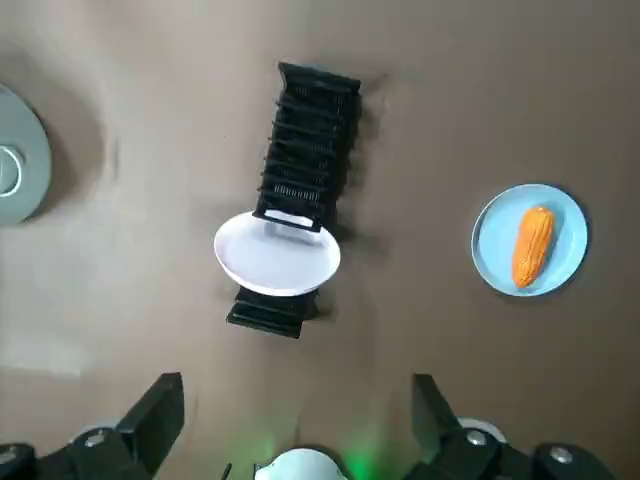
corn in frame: yes
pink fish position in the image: not in this picture
